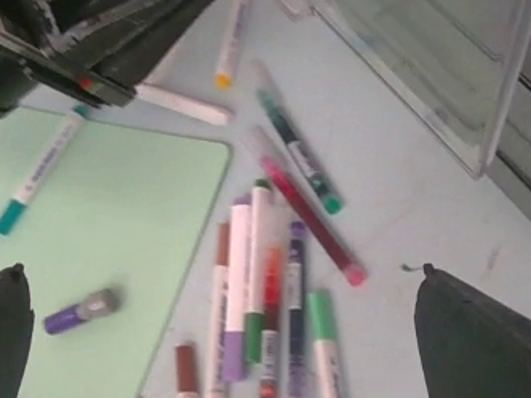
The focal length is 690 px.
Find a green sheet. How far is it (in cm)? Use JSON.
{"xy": [112, 221], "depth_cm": 52.0}
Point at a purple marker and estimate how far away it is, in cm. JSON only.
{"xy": [98, 304], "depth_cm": 48.0}
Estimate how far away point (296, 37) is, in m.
0.512
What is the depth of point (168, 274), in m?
0.480
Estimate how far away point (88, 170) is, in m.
0.550
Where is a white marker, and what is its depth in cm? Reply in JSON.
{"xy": [320, 301], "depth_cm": 41.7}
